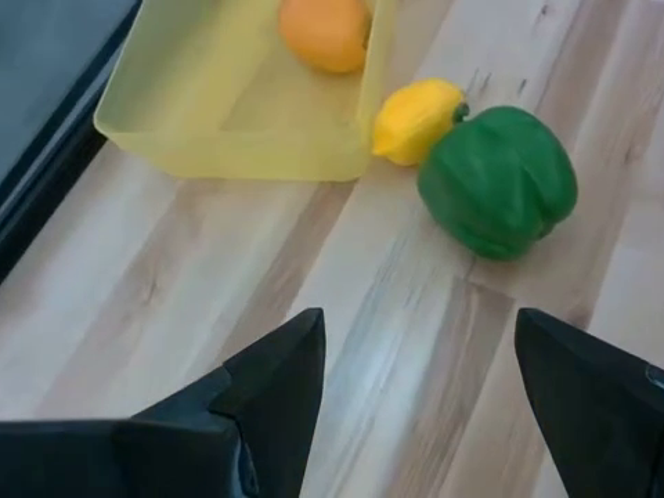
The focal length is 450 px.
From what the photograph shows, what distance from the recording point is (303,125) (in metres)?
0.358

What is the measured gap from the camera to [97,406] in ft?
1.033

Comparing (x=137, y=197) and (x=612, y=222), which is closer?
(x=612, y=222)

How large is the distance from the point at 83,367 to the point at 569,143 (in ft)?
1.219

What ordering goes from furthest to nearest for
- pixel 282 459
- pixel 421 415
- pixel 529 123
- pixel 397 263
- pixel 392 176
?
1. pixel 392 176
2. pixel 397 263
3. pixel 421 415
4. pixel 529 123
5. pixel 282 459

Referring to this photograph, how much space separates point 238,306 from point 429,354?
0.133 metres

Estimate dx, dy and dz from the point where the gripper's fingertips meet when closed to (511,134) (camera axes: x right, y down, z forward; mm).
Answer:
(74, -81, 124)

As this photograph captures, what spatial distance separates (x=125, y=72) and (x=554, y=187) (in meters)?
0.305

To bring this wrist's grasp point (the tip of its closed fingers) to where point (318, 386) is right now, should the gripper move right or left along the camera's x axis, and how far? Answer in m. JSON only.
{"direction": "left", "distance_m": 0.024}

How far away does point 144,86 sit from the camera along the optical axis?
36.4cm

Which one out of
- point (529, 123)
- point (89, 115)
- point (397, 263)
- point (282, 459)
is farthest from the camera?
point (89, 115)

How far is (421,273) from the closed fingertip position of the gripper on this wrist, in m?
0.184

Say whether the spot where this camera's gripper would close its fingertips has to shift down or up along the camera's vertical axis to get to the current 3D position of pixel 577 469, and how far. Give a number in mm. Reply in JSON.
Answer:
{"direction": "down", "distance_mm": 19}

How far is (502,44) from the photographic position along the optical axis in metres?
0.338

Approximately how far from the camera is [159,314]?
328mm

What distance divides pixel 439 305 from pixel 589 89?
193 mm

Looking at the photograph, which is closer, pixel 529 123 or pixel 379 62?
pixel 529 123

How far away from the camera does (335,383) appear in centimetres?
27.7

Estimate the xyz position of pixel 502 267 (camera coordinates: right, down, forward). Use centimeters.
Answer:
(10.9, 1.2, 27.5)

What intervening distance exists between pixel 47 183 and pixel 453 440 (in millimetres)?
363

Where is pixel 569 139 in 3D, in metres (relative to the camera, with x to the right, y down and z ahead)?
(0.164, -0.076, 0.295)

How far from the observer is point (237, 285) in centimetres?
32.1

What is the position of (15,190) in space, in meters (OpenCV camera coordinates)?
(-0.249, -0.047, 0.382)

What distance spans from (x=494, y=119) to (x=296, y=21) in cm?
17.6

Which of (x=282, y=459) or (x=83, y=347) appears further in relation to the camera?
(x=83, y=347)

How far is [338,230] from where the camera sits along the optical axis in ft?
1.035

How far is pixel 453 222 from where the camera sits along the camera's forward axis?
254 mm
